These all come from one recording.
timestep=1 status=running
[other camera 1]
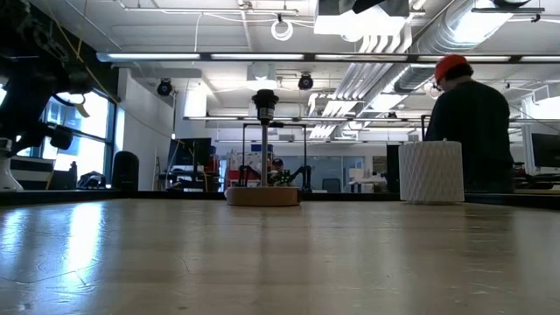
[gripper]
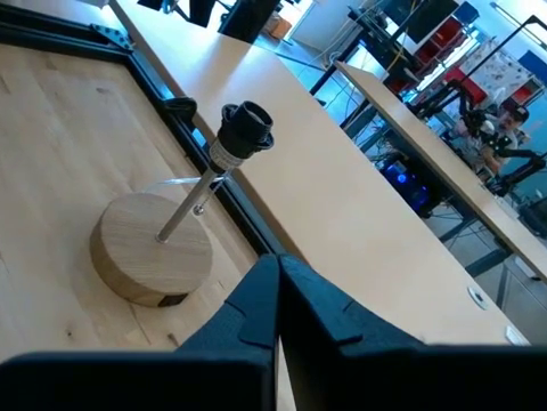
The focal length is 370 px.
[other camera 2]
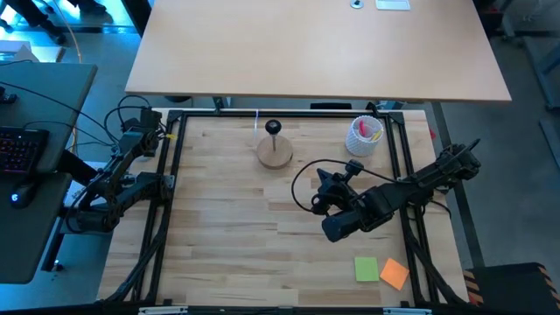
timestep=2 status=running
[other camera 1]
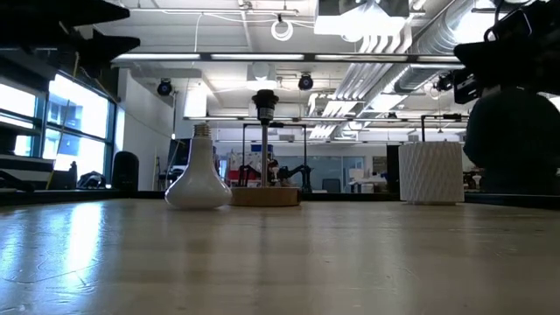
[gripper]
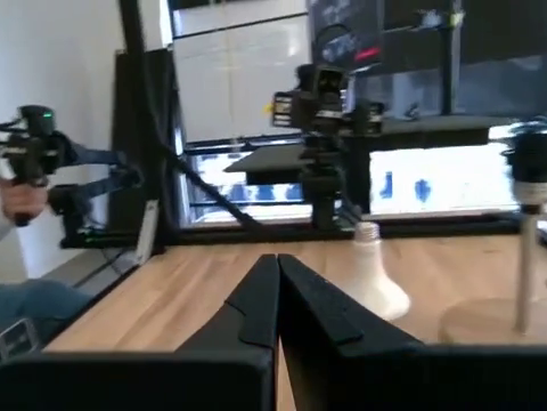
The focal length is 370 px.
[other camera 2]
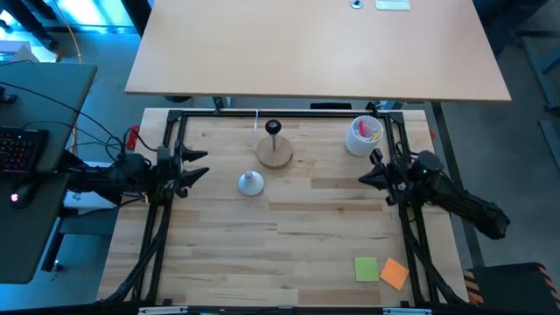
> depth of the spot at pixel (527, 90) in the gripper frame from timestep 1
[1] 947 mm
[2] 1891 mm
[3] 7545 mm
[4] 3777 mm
[4] 3777 mm
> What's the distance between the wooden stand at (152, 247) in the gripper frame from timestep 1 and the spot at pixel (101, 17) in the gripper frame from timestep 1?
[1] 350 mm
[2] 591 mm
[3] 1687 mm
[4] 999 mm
[2] 591 mm
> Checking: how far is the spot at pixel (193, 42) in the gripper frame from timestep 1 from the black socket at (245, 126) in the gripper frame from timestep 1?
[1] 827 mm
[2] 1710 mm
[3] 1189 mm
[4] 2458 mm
[1] 827 mm
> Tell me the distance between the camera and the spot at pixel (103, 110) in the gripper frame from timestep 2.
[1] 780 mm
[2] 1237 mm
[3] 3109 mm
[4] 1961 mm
[3] 3109 mm
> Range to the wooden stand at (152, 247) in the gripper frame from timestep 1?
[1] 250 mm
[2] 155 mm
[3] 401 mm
[3] 401 mm
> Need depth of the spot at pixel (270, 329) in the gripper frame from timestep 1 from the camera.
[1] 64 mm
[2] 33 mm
[1] 64 mm
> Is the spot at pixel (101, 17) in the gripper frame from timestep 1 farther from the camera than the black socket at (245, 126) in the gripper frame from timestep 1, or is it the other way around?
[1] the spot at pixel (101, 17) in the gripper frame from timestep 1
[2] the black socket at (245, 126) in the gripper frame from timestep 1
[1] the spot at pixel (101, 17) in the gripper frame from timestep 1
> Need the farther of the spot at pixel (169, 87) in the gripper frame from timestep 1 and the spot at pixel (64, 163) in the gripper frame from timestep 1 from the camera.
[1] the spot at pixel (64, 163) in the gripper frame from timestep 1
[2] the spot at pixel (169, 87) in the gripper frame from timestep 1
[2] the spot at pixel (169, 87) in the gripper frame from timestep 1
